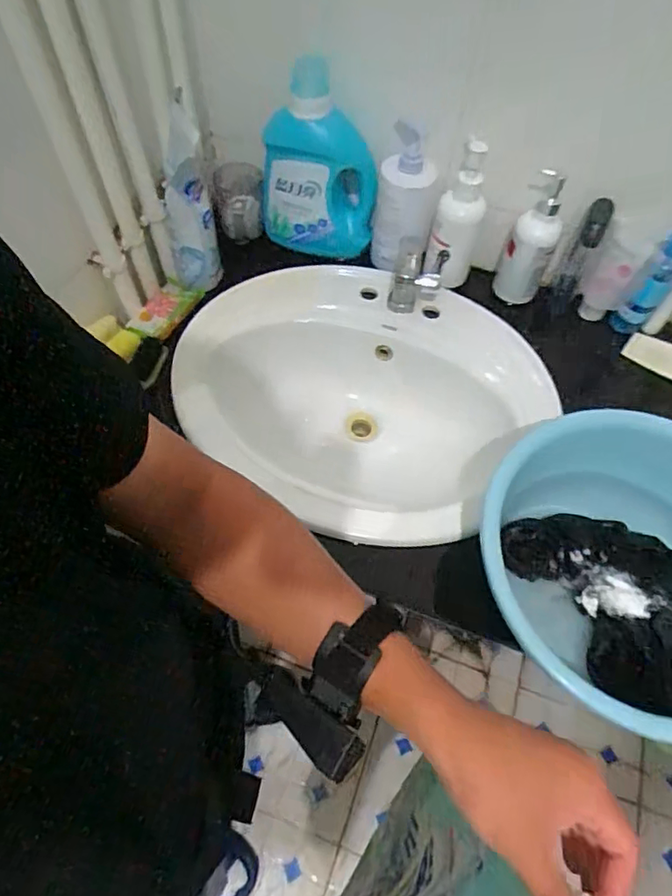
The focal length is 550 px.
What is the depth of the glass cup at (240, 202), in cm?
91.9
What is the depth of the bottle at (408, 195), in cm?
83.9
